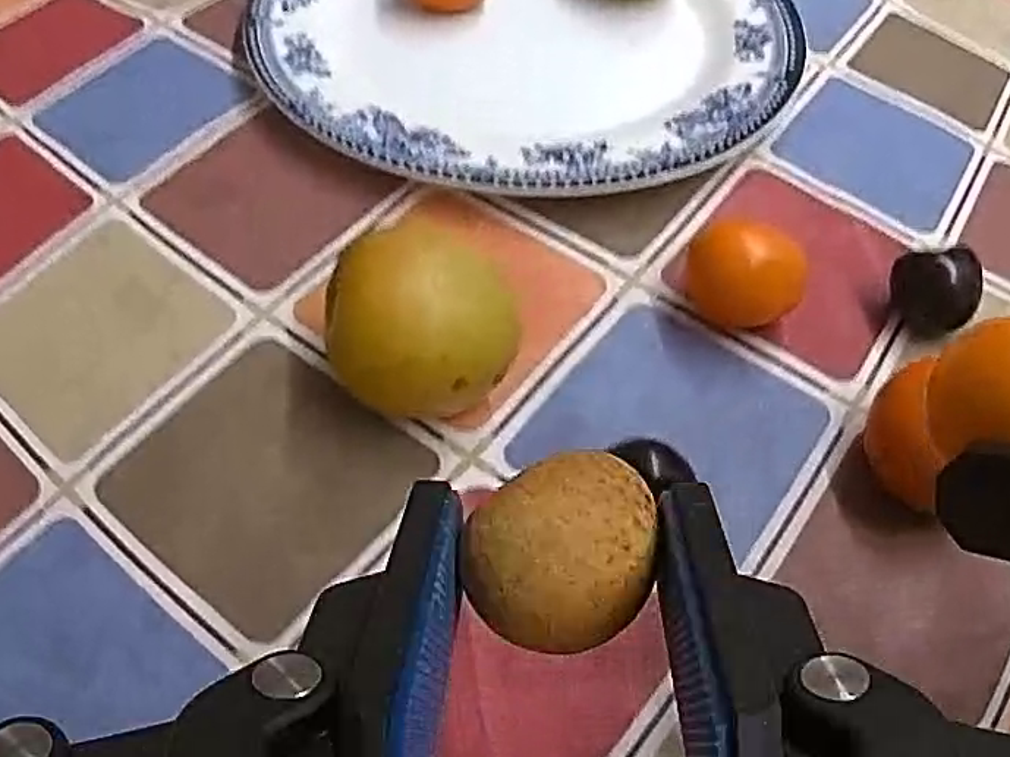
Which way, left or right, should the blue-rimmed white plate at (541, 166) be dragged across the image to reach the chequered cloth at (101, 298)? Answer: left
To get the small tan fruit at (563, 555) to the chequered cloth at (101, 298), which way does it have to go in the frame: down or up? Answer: up
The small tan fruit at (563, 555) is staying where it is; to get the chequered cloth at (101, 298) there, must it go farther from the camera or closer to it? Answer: closer
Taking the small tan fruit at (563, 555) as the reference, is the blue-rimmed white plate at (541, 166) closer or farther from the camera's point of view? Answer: farther
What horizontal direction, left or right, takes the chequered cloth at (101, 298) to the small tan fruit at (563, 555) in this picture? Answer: right
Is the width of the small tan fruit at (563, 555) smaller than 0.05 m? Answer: yes
